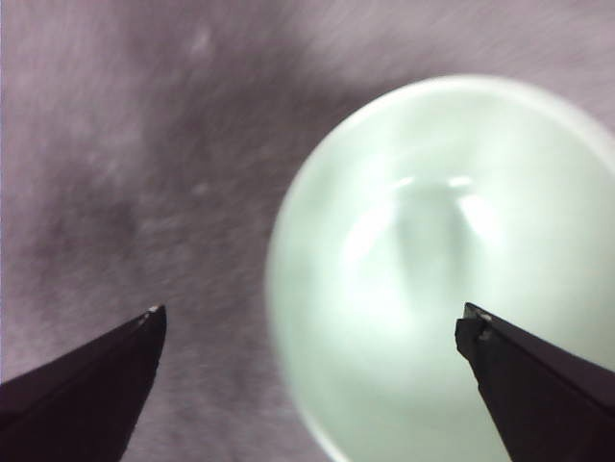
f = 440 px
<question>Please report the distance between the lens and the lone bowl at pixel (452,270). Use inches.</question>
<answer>approximately 8.1 inches</answer>
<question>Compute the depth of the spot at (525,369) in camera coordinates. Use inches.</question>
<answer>approximately 3.9 inches</answer>
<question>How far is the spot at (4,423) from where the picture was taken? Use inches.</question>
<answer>approximately 2.8 inches</answer>
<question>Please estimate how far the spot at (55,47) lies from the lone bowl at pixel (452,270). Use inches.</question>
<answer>approximately 8.1 inches</answer>
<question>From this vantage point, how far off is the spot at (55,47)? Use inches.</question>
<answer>approximately 7.6 inches</answer>
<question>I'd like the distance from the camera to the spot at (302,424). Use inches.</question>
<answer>approximately 7.5 inches</answer>
